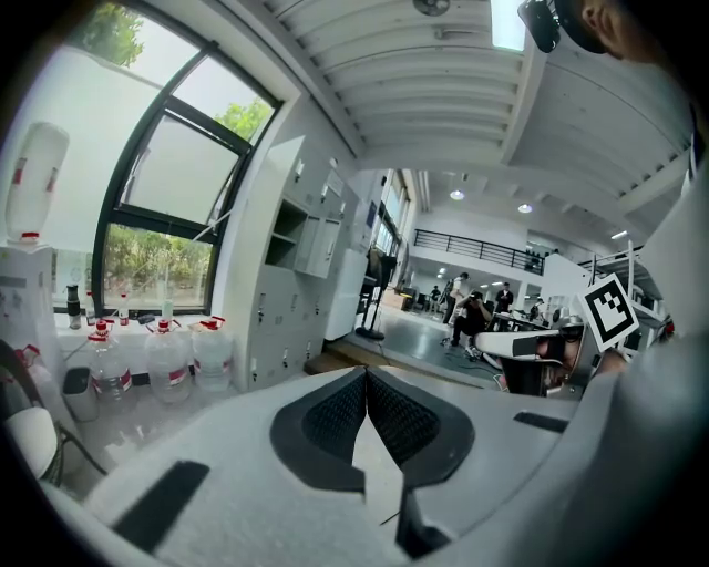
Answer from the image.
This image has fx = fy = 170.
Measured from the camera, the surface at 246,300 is 92 cm away.
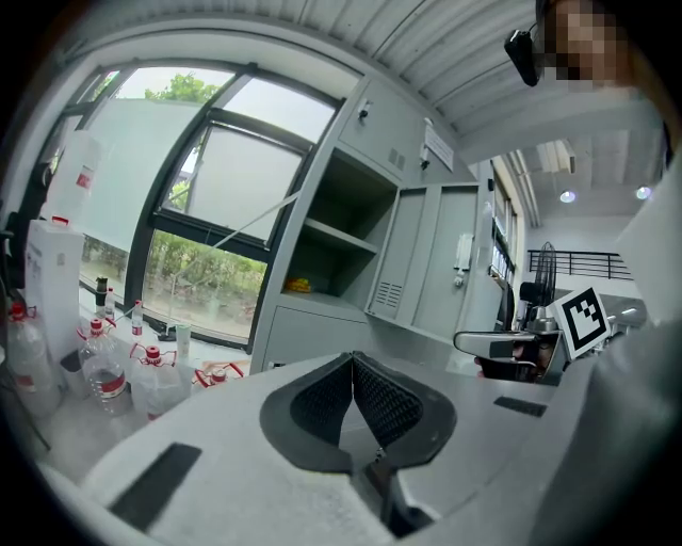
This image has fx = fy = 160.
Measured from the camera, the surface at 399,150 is 48 cm away.
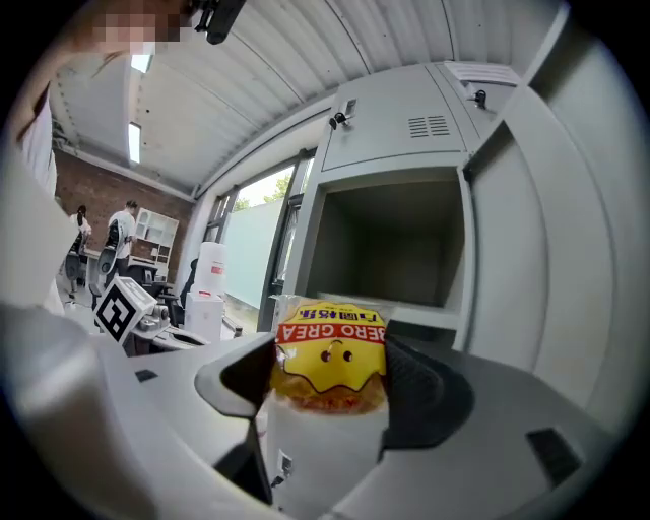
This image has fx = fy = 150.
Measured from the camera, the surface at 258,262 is 161 cm away.
